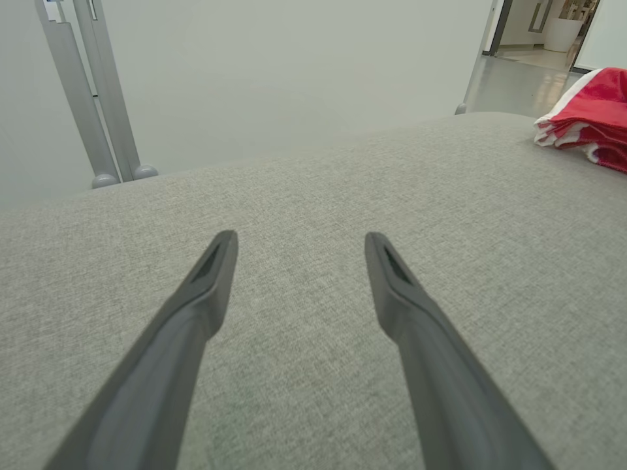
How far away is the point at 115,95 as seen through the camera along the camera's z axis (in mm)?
466

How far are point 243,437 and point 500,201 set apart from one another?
0.23 metres

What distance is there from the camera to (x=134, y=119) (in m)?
0.50

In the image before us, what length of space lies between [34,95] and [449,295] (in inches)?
22.50

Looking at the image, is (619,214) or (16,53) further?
(16,53)

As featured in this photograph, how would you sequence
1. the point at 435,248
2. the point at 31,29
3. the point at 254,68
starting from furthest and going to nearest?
the point at 254,68 → the point at 31,29 → the point at 435,248

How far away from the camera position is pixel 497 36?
3.50 metres

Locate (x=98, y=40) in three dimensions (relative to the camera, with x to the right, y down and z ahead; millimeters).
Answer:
(-309, -282, 418)

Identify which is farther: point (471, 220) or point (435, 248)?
point (471, 220)

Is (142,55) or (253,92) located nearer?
(142,55)

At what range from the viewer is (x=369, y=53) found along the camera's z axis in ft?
2.31

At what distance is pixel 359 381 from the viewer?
12.3cm

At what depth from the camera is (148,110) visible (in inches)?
19.91

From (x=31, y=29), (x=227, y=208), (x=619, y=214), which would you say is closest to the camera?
(x=227, y=208)

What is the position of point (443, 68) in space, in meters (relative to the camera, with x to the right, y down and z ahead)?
(0.355, -0.456, 0.869)

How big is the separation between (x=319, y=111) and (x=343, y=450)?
69.4cm

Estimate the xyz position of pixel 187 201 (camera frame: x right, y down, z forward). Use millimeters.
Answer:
(-91, -25, 224)

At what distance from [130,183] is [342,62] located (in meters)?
0.57

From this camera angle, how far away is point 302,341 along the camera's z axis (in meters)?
0.14

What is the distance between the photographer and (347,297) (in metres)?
0.16

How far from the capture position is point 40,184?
1.531 feet

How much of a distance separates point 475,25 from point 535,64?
11.796 feet

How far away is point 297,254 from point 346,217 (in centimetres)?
5.1
